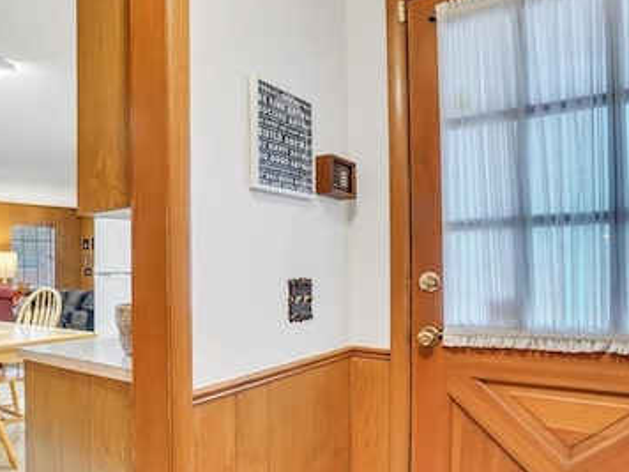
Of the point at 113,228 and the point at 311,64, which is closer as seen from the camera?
the point at 311,64

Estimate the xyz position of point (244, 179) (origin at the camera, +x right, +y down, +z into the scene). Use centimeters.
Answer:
(-20, -15, 134)

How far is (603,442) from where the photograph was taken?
1489 millimetres

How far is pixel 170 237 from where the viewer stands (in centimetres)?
110

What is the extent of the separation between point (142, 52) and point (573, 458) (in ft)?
5.38

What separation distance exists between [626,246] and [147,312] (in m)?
1.31

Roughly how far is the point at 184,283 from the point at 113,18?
2.57 feet

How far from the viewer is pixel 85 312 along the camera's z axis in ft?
18.4

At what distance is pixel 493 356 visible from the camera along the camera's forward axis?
64.4 inches

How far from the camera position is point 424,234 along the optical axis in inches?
68.9

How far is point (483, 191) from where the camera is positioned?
168cm

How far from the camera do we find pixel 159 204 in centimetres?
112

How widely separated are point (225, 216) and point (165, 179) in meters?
0.20

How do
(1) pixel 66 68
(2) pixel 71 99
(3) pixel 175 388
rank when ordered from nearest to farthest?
1. (3) pixel 175 388
2. (1) pixel 66 68
3. (2) pixel 71 99

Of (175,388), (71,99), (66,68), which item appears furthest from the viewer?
(71,99)

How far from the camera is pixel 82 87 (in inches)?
55.3

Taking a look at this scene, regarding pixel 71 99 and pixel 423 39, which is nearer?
pixel 423 39

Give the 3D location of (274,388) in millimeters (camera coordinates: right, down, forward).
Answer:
(-121, 451, 1412)

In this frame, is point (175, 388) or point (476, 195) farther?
point (476, 195)

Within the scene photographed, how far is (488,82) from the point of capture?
5.56 feet

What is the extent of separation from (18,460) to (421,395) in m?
2.58

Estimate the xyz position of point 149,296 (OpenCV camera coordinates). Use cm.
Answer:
(-39, 14, 111)

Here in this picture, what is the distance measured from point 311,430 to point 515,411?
2.09 ft
